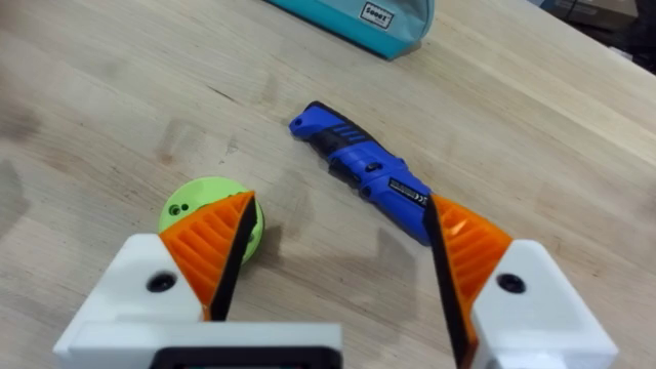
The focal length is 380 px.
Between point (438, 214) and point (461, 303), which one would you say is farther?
point (438, 214)

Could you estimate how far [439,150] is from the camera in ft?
1.342

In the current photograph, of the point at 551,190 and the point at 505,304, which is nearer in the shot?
the point at 505,304

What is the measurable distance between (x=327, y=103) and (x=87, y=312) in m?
0.331

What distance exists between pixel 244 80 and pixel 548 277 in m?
0.342

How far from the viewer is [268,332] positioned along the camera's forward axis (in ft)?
0.270

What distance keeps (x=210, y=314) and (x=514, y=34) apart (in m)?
0.493

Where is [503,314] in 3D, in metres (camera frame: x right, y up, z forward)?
(0.042, -0.033, 0.093)

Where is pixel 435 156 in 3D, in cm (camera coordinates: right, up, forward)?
(11.1, 2.5, 40.7)

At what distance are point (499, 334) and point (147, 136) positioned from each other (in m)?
0.349

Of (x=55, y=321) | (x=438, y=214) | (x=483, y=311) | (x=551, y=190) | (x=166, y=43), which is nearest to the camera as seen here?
(x=483, y=311)

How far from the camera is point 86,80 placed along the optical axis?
0.353 metres

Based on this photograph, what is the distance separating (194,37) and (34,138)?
173mm

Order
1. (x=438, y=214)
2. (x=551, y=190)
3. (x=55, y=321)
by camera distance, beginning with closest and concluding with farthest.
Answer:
(x=438, y=214)
(x=55, y=321)
(x=551, y=190)

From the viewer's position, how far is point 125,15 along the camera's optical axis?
0.373 m

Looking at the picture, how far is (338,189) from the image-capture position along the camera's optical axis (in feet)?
1.232

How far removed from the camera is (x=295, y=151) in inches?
14.83

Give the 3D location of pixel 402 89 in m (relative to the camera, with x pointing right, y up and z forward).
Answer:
(0.077, 0.099, 0.416)

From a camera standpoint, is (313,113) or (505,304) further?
(313,113)

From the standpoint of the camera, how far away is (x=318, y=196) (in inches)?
14.61

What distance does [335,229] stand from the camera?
366 millimetres

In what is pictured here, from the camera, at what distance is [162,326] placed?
0.084 meters

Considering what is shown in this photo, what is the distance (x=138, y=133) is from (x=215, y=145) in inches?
2.77
